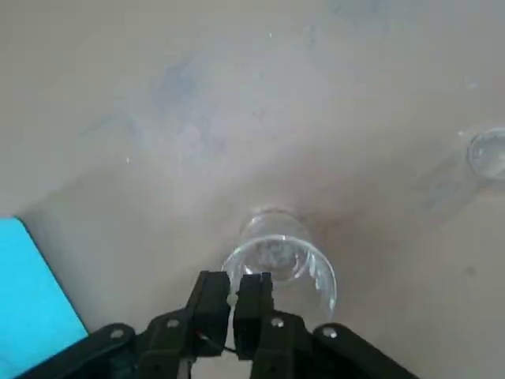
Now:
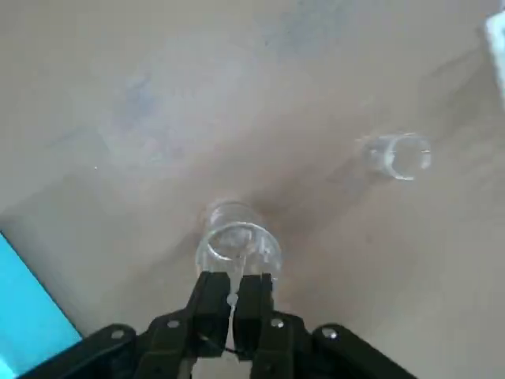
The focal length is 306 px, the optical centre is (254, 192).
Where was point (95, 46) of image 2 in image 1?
[135, 18]
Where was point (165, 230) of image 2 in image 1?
[203, 240]
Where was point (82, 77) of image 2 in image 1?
[119, 55]
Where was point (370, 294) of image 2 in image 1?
[470, 347]
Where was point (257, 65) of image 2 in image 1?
[326, 37]
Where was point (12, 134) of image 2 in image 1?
[43, 120]
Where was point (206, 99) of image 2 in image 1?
[260, 79]
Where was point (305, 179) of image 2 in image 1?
[384, 184]
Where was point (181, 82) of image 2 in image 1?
[230, 59]
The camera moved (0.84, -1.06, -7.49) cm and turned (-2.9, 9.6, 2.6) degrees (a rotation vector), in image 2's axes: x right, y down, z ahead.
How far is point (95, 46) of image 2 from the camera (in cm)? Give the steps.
Same point in image 1: (135, 18)
Lens distortion: small
With the camera's turn undone = (135, 18) rotated by (2.9, -9.6, -2.6) degrees = (57, -13)
Shift in y = -13 - 46 = -59 px
Pixels from centre = -13 - 192 = -205 px
Depth = (focal length · move down - pixels from centre · move ahead) / shift = (306 · (-1.06) - (-205) · (-7.49)) / (-59) = (-324.36 - 1535.45) / (-59) = -1859.81 / (-59) = 31.5 cm
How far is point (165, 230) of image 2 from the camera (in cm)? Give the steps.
Same point in image 1: (203, 240)
Lens distortion: small
With the camera's turn undone = (203, 240) rotated by (2.9, -9.6, -2.6) degrees = (151, 229)
Shift in x = 151 - 165 = -14 px
Pixels from centre = 151 - 254 = -103 px
Depth = (focal length · move right - pixels from centre · move ahead) / shift = (306 · 0.84 - (-103) · (-7.49)) / (-14) = (257.04 - 771.47) / (-14) = -514.43 / (-14) = 36.7 cm
